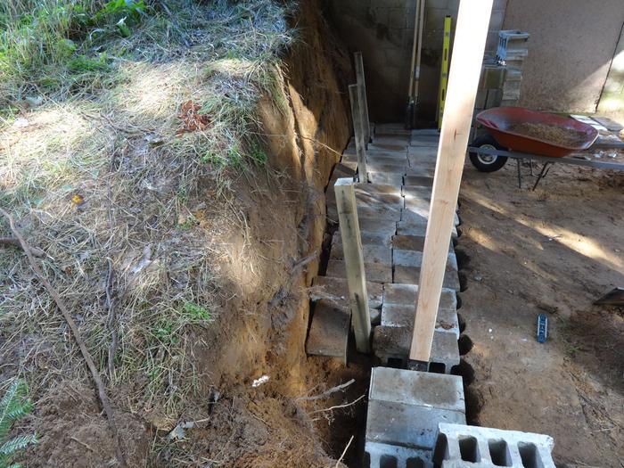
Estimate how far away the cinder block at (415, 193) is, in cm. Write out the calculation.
Opposite edges: (402, 190), (431, 193)
Actual span ≈ 36.4 cm
Span in the image = √((431 - 402)² + (193 - 190)²) = 29 px
Focal length ≈ 390 px
Distance = focal length · actual span / span in the image = 390 · 36.4 / 29 = 489.5 cm
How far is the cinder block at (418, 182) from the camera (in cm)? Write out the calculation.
Opposite edges: (403, 180), (433, 182)
Actual span ≈ 38.7 cm
Span in the image = √((433 - 403)² + (182 - 180)²) = 30 px
Distance = focal length · actual span / span in the image = 390 · 38.7 / 30 = 503.1 cm
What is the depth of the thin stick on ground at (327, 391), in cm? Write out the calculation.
Opposite edges: (296, 401), (355, 380)
Actual span ≈ 36.4 cm
Span in the image = √((355 - 296)² + (401 - 380)²) = 63 px
Distance = focal length · actual span / span in the image = 390 · 36.4 / 63 = 225.3 cm
